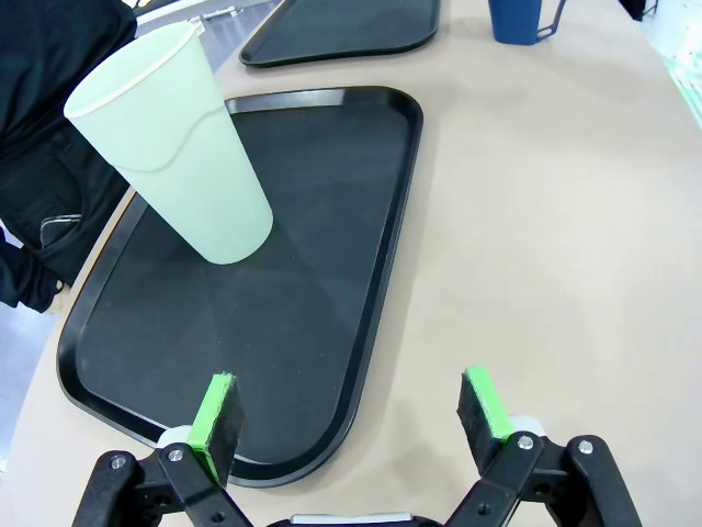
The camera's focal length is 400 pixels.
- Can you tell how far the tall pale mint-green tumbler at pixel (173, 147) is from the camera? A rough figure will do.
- The camera is 190mm from the tall pale mint-green tumbler at pixel (173, 147).
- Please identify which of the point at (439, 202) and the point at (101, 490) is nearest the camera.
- The point at (101, 490) is closer to the camera.
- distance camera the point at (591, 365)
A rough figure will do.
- It's about 191mm away.
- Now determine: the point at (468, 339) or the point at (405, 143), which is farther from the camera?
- I'd go with the point at (405, 143).
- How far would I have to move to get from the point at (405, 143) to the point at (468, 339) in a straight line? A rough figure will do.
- Somewhere around 173mm.
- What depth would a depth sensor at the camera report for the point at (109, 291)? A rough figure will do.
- The depth is 297mm.
